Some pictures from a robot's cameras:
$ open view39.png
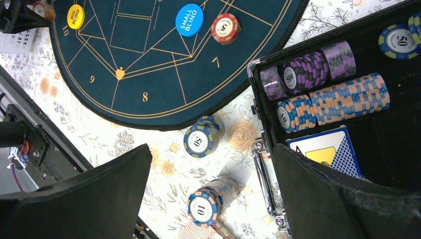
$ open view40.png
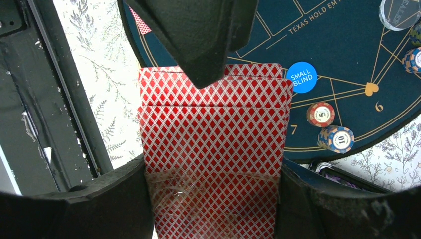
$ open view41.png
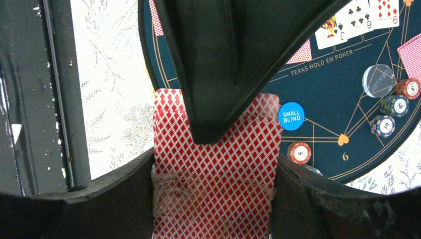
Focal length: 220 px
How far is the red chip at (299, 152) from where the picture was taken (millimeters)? 380 millimeters
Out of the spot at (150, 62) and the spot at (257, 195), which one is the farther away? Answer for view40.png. The spot at (150, 62)
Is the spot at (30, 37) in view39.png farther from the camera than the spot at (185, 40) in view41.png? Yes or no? Yes
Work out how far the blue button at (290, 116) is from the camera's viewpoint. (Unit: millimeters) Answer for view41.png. 381 millimeters
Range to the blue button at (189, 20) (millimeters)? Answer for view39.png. 335 millimeters
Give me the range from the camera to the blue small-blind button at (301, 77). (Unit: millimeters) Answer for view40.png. 346 millimeters
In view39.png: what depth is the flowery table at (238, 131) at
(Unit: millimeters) 314 millimeters
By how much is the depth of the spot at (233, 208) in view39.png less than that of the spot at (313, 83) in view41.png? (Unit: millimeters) 69 millimeters
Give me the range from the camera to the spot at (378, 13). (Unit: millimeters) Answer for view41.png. 399 millimeters
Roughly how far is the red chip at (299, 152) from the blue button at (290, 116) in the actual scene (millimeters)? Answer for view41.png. 66 millimeters
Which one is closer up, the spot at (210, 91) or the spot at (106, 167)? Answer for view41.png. The spot at (210, 91)
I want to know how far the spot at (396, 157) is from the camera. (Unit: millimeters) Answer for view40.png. 369 millimeters
